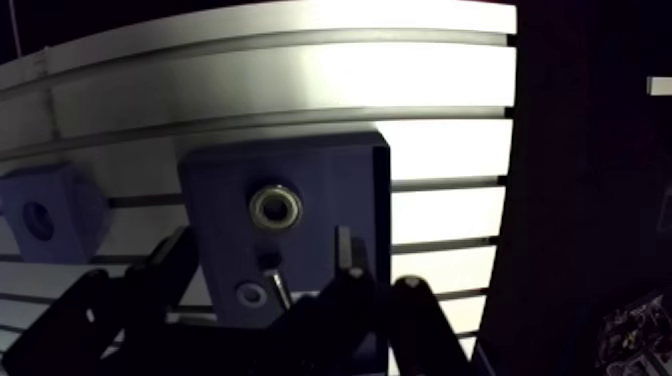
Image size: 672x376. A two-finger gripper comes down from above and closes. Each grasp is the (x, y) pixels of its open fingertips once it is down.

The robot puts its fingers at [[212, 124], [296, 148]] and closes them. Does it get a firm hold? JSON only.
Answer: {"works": false, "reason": "misses"}

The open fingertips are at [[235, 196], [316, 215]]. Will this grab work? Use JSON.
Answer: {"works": true}

